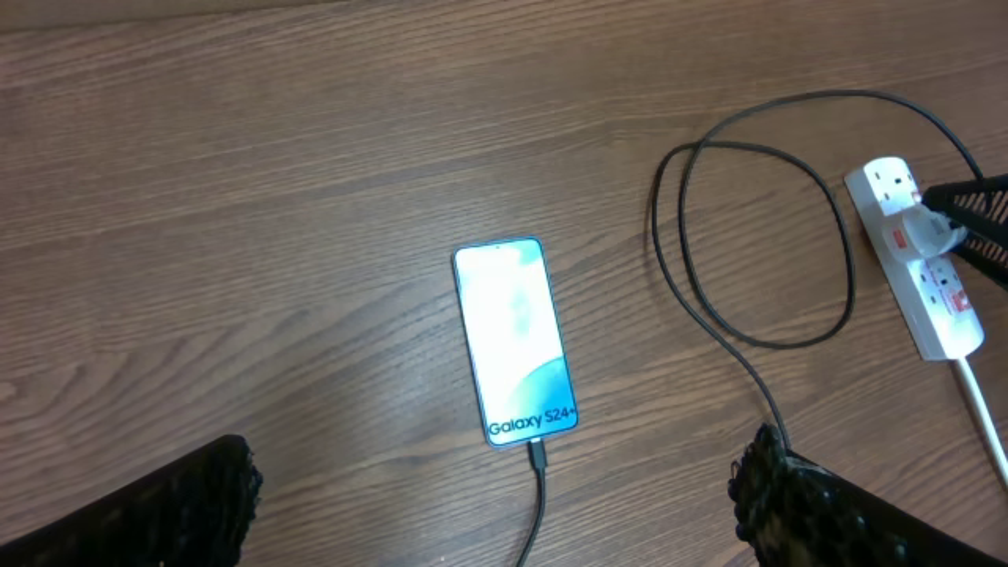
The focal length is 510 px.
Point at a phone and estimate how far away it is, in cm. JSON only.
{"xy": [501, 276], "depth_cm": 41.4}
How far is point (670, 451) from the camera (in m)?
0.426
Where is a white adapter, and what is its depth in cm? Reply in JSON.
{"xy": [911, 235], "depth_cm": 46.8}
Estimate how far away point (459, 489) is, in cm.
38.2
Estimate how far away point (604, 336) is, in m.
0.433
